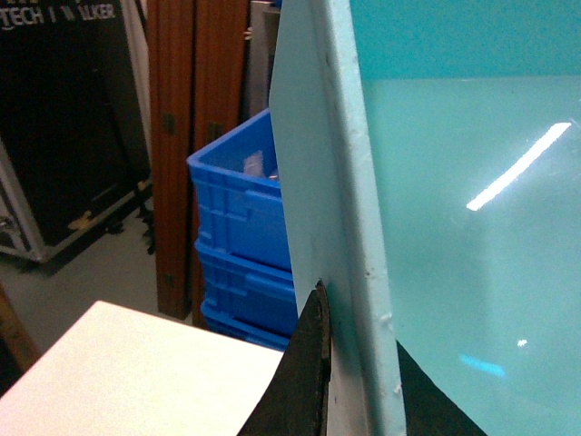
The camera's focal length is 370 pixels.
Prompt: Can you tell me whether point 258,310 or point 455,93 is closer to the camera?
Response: point 455,93

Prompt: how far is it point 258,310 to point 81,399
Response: about 27.7 cm

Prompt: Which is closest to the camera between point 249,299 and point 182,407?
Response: point 182,407

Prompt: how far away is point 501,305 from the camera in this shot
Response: about 16.5 cm

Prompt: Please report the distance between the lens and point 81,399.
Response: about 46.0 cm

